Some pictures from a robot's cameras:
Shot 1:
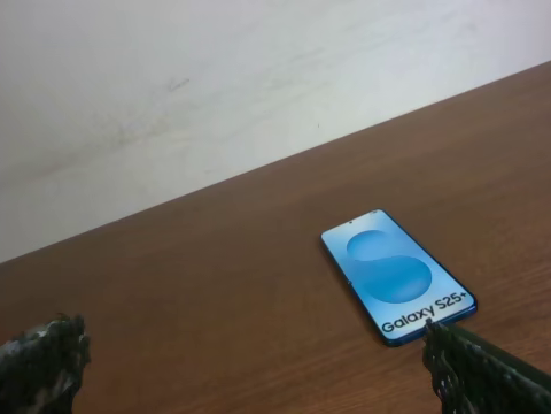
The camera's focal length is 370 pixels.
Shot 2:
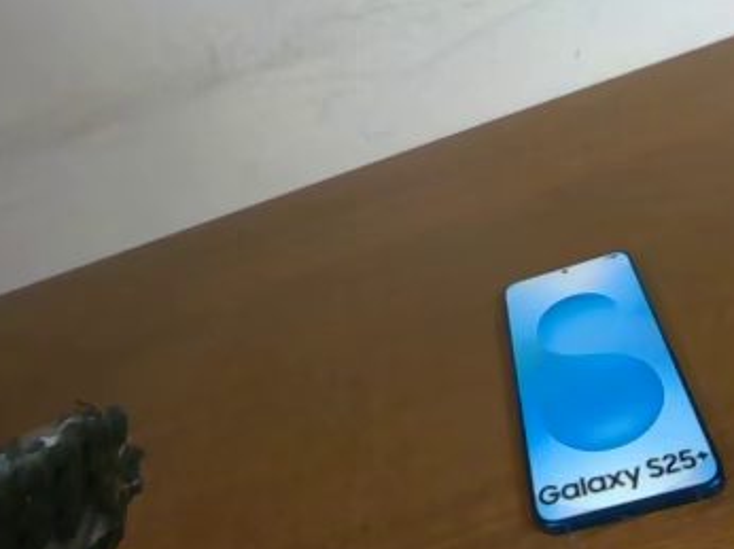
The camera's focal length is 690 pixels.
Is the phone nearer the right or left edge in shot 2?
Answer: Right.
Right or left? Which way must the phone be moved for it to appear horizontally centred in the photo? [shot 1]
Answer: Left.
